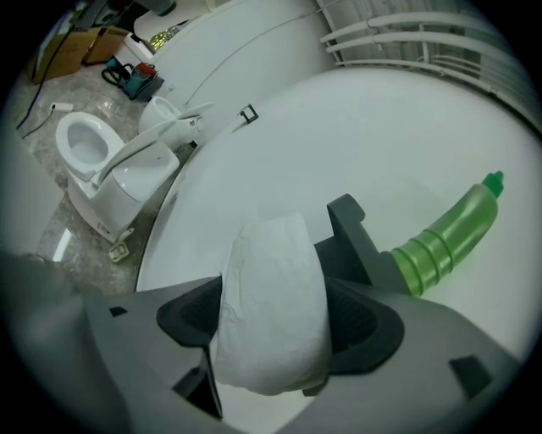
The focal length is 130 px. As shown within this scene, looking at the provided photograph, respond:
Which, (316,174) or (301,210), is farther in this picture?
(316,174)

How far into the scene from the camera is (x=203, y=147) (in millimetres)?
1223

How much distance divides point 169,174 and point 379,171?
73.6cm

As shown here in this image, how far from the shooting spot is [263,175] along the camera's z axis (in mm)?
349

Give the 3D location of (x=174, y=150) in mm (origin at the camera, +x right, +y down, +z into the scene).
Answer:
(-949, -625, 978)

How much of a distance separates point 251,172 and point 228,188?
97 millimetres

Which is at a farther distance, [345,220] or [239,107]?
[239,107]

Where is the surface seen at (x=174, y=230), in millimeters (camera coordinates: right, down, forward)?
(-418, 64, 470)

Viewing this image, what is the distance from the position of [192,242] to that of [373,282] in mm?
428

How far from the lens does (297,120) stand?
18.08 inches

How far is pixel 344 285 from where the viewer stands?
0.06 meters

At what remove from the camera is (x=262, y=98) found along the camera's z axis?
1.37 meters

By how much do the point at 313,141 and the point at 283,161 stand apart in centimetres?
10.8

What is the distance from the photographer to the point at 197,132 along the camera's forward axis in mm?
1064

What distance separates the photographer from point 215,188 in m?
0.46

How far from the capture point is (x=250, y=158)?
45.2 centimetres

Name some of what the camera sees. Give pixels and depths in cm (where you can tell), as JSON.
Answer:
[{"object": "soft roll", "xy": [271, 305]}, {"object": "holder", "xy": [346, 222], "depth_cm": 9.0}]

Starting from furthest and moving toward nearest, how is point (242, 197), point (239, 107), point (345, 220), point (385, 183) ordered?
point (239, 107), point (242, 197), point (385, 183), point (345, 220)
